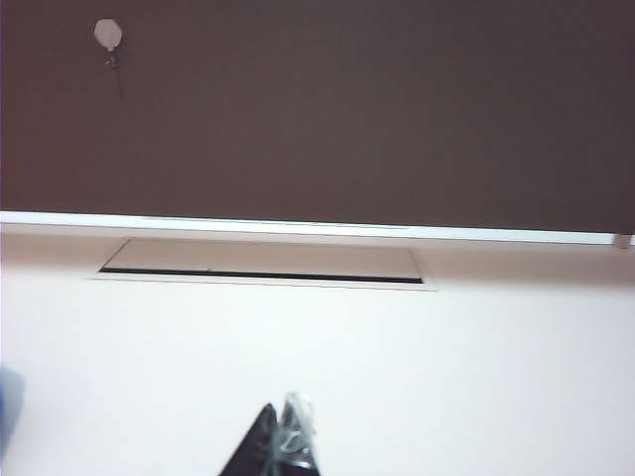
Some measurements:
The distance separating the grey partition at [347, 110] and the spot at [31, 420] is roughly 17.5 inches.
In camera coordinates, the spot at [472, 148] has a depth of 23.0 inches.
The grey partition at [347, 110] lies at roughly 22.1 inches from the camera.
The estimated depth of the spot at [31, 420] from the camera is 12.3 inches.
